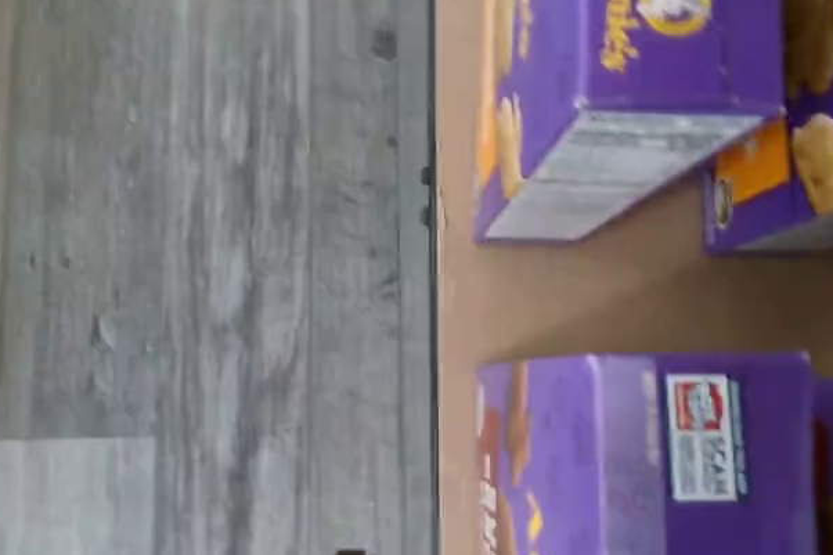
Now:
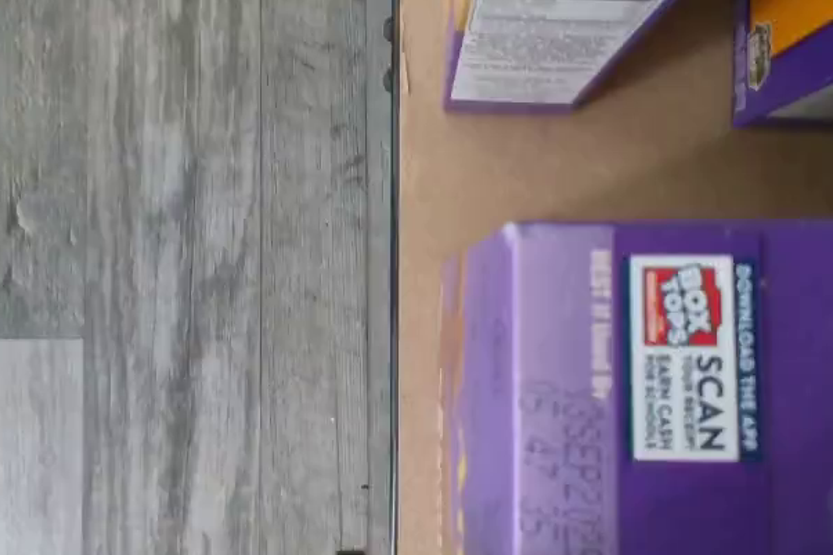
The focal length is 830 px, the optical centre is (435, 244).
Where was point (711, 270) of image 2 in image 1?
[715, 384]
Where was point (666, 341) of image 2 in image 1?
[690, 427]
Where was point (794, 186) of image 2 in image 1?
[756, 302]
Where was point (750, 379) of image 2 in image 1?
[741, 451]
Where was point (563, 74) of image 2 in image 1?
[575, 221]
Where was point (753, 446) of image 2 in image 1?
[744, 491]
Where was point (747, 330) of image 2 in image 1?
[738, 421]
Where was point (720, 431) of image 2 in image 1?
[725, 481]
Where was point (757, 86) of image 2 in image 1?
[723, 225]
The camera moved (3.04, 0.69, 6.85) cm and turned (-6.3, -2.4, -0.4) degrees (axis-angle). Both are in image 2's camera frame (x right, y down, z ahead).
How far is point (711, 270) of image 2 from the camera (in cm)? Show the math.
In image 1: (715, 384)
Lens distortion: small
Corrected for the turn = (715, 384) rotated by (6.3, 2.4, 0.4) degrees = (750, 295)
Shift in x = 750 - 711 = 39 px
Pixels from centre = 750 - 435 = 315 px
Depth = (focal length * move right - pixels from centre * move ahead) / shift = (830 * 3.04 - 315 * 6.85) / 39 = (2523.2 - 2157.75) / 39 = 365.45 / 39 = 9.4 cm
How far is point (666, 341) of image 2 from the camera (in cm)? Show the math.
In image 1: (690, 427)
Lens distortion: small
Corrected for the turn = (690, 427) rotated by (6.3, 2.4, 0.4) degrees = (723, 337)
Shift in x = 723 - 666 = 57 px
Pixels from centre = 723 - 435 = 288 px
Depth = (focal length * move right - pixels from centre * move ahead) / shift = (830 * 3.04 - 288 * 6.85) / 57 = (2523.2 - 1972.8) / 57 = 550.4 / 57 = 9.7 cm
